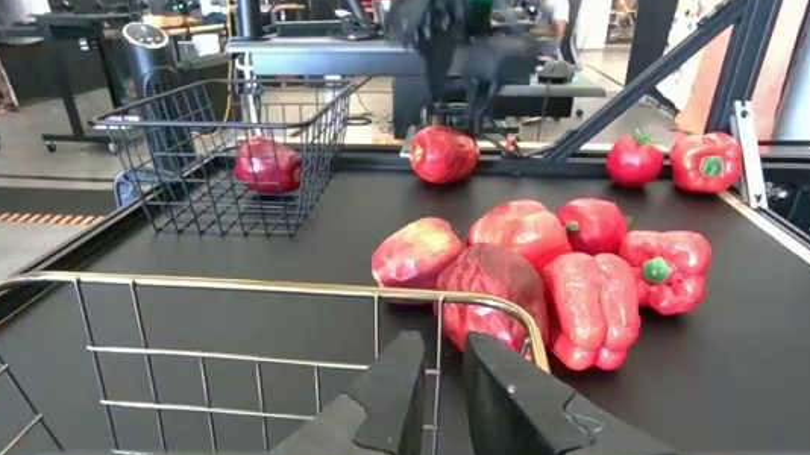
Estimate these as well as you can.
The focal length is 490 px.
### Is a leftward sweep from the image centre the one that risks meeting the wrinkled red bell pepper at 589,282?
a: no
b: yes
a

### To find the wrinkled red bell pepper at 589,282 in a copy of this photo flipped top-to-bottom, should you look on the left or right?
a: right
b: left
a

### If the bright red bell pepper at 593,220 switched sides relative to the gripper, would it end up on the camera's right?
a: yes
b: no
b

